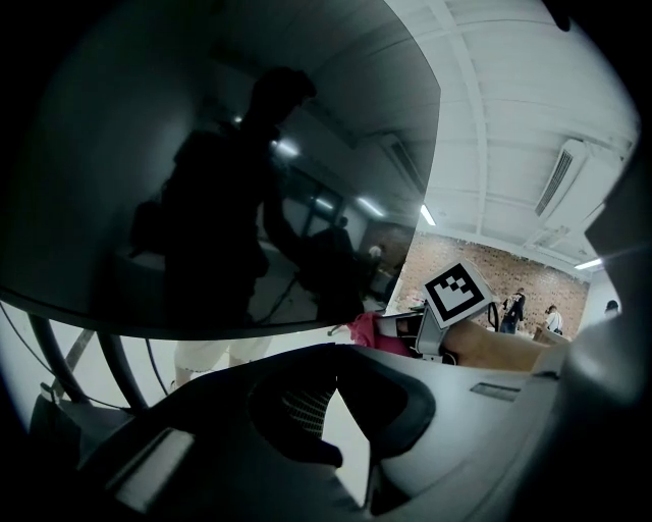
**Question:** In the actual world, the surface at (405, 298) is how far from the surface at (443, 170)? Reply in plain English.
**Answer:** About 3.11 m apart.

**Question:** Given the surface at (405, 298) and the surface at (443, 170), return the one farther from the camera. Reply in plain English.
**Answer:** It would be the surface at (405, 298).

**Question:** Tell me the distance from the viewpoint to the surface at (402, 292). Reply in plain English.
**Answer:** The depth is 3.92 m.

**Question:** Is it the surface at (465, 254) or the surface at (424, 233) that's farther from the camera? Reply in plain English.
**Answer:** That's the surface at (424, 233).

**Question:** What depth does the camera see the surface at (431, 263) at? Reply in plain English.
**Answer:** Approximately 3.63 m.

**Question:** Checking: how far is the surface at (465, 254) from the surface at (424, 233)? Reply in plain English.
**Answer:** roughly 1.24 m

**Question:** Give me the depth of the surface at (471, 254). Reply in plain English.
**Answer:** The camera is 2.95 m from the surface at (471, 254).

